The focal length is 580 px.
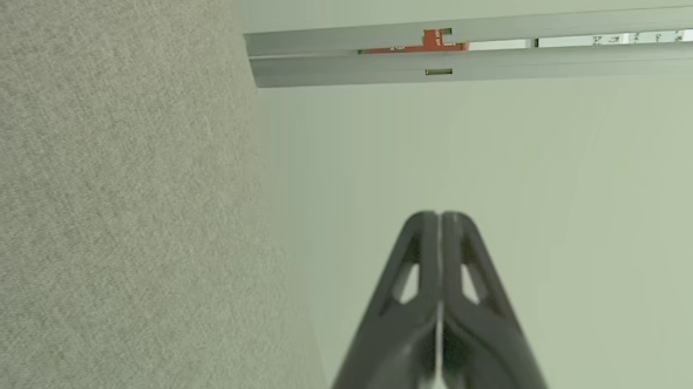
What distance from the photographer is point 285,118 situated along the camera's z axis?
32.20 inches

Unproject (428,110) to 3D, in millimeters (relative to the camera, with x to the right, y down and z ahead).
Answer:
(112, -114, 772)

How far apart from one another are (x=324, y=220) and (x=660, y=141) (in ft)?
1.640

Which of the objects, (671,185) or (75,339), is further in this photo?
(671,185)

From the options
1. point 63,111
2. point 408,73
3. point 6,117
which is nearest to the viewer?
point 6,117

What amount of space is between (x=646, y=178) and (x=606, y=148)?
7.9cm

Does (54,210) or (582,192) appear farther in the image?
(582,192)

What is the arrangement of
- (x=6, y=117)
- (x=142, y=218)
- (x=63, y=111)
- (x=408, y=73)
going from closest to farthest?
(x=6, y=117) < (x=63, y=111) < (x=142, y=218) < (x=408, y=73)

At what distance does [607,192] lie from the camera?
0.791 meters

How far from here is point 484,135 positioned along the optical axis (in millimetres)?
776

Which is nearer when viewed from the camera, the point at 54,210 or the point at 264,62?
the point at 54,210

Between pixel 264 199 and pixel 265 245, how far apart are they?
0.109ft

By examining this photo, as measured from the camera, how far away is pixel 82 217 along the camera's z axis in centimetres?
23.2

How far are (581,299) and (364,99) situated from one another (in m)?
0.485

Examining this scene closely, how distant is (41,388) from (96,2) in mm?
150

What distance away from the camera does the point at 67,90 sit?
8.97 inches

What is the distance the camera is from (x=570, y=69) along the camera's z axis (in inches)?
27.90

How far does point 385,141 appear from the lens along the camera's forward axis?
808 mm

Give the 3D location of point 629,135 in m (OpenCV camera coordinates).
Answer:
(0.383, -0.081, 0.739)

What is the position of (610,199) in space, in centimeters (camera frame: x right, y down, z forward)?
(38.4, 0.7, 79.7)

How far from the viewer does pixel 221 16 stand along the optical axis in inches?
14.55

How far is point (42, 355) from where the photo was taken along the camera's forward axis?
0.211m

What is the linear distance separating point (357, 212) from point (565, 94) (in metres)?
0.349
